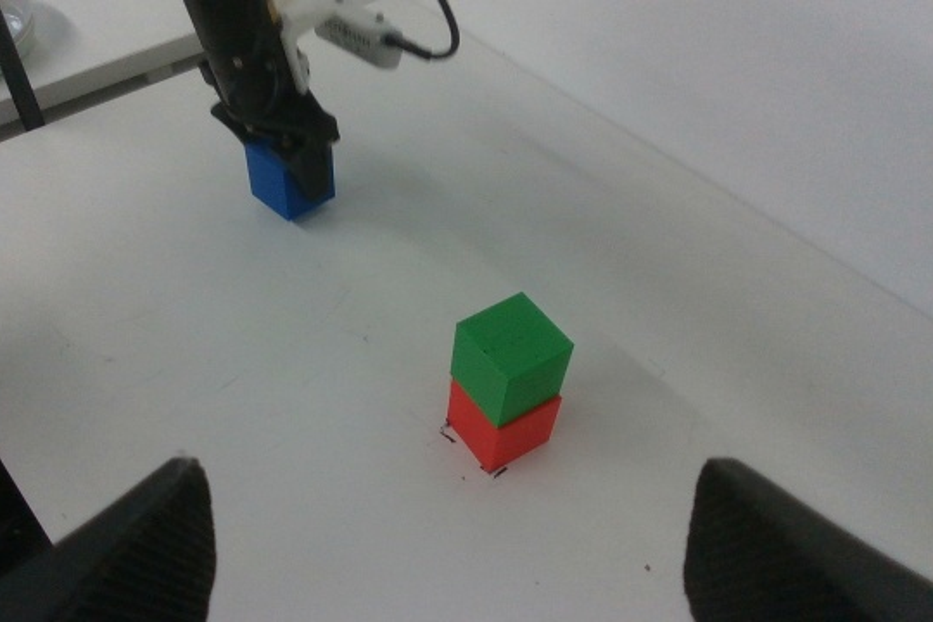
TCP lateral offset to the green cube located at (512, 355) (inches):
right: 2.0
the green cube located at (512, 355) z-depth (inches):
17.3
